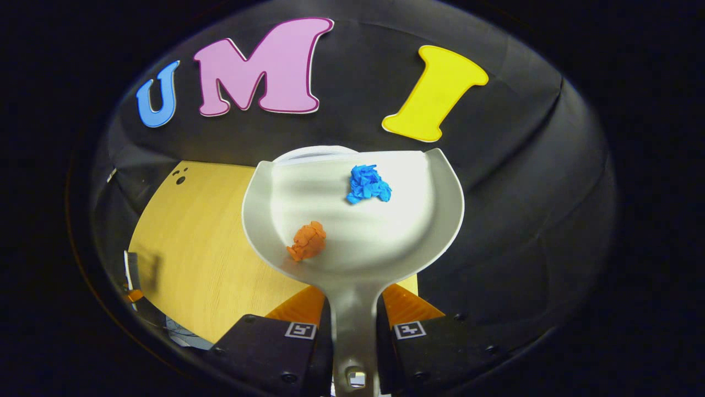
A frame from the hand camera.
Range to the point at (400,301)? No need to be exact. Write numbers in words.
Ten centimetres

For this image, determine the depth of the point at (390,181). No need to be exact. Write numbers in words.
Eighteen centimetres

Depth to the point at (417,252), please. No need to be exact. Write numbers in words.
Fourteen centimetres

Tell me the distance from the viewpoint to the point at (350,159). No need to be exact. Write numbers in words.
Nineteen centimetres

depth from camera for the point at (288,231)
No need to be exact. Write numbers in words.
Seventeen centimetres

